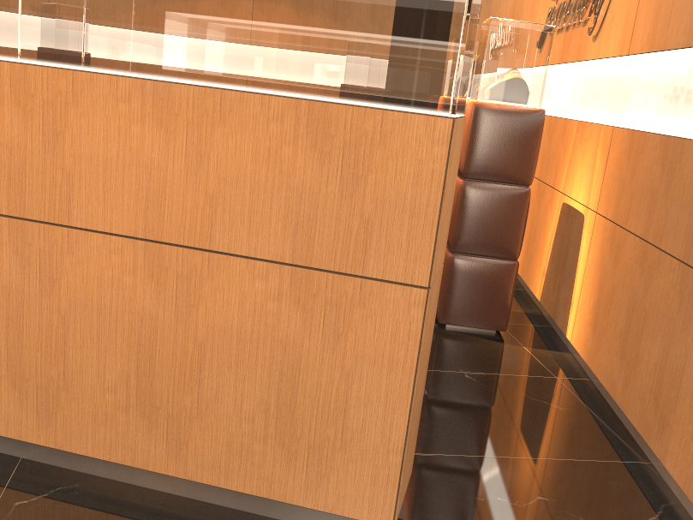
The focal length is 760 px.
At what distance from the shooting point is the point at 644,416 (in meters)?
3.48

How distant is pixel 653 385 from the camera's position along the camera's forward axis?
11.2ft

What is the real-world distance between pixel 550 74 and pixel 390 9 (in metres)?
4.48

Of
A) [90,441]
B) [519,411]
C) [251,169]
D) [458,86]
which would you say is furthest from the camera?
[519,411]

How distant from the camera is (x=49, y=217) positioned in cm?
257

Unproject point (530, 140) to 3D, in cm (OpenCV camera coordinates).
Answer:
(115, -75, 476)

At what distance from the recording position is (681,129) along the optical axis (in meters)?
3.50

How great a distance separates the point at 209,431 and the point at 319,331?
55cm

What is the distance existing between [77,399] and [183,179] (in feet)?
2.97

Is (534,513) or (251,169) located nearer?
(251,169)

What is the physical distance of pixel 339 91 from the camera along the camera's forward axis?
2.27m

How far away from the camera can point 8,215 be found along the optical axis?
260cm

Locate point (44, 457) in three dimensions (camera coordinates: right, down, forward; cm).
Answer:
(-113, 74, 283)

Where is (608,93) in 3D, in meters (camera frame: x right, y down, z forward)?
(1.60, -1.01, 4.66)

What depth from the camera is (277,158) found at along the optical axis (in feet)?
7.70

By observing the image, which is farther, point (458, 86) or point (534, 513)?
point (534, 513)

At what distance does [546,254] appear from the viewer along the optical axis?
18.5 feet

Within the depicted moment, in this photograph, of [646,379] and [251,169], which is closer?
[251,169]

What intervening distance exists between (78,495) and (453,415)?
181 cm

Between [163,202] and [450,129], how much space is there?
37.3 inches

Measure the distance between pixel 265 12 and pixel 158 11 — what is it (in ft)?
1.14

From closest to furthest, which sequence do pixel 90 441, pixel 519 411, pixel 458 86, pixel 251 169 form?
pixel 458 86, pixel 251 169, pixel 90 441, pixel 519 411

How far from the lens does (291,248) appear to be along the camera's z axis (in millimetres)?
2393
